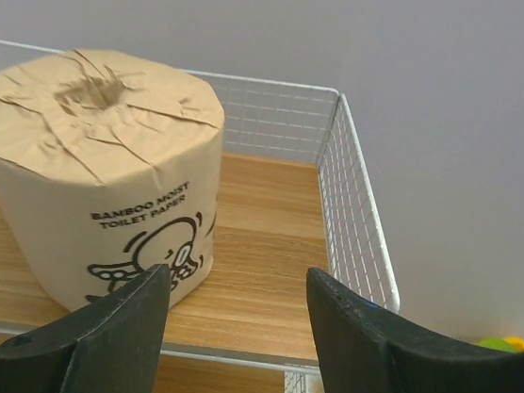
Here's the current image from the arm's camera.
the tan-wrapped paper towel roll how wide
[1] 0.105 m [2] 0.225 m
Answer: 1
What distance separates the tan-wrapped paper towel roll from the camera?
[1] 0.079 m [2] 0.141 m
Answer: 2
